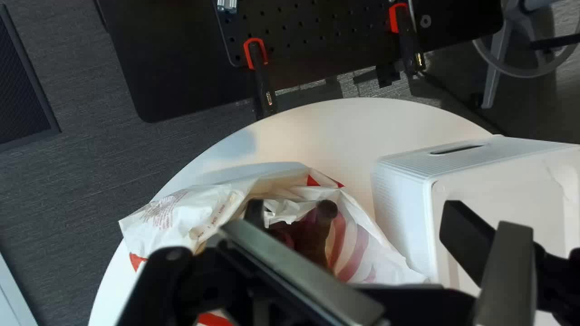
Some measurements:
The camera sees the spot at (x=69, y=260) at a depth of 131 cm.
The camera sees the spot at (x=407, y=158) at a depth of 58 cm.
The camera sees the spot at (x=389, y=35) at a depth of 52 cm.
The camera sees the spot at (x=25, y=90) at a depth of 120 cm.
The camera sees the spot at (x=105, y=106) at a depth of 126 cm.
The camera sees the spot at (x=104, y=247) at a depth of 132 cm.
